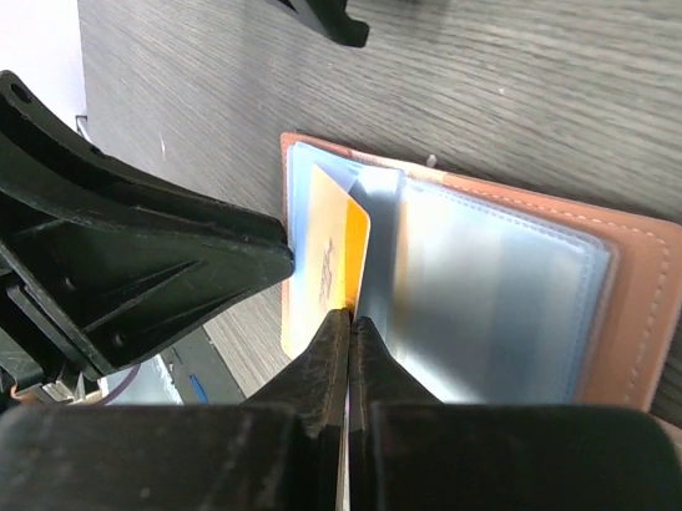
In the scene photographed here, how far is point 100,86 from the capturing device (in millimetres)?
524

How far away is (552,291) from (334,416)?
66mm

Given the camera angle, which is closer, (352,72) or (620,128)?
(620,128)

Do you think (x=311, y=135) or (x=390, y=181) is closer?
(x=390, y=181)

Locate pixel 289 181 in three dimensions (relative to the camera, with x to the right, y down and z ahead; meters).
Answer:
(-0.021, -0.031, 0.203)

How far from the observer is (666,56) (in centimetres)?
8.8

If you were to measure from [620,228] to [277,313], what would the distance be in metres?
0.174

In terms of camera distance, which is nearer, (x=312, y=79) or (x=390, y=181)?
(x=390, y=181)

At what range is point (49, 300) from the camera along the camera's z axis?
0.160 metres

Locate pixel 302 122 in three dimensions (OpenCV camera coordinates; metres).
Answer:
(-0.015, -0.053, 0.198)

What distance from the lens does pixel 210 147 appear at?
286 millimetres

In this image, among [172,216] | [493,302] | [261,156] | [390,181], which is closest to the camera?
[493,302]

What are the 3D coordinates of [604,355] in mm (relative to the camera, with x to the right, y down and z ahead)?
(58, 22, 104)

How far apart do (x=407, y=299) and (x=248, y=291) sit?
71 millimetres

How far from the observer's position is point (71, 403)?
173 mm

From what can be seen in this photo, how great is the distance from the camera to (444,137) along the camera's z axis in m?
0.136

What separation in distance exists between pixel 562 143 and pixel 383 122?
0.064m

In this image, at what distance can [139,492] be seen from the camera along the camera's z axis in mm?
31

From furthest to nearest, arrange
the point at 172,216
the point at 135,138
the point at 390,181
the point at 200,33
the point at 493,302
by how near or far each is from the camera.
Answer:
the point at 135,138, the point at 200,33, the point at 172,216, the point at 390,181, the point at 493,302

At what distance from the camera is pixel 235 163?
26.0cm

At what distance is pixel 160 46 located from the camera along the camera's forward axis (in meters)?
0.336

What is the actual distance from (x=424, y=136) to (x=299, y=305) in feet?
0.308

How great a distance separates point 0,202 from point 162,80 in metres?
0.220
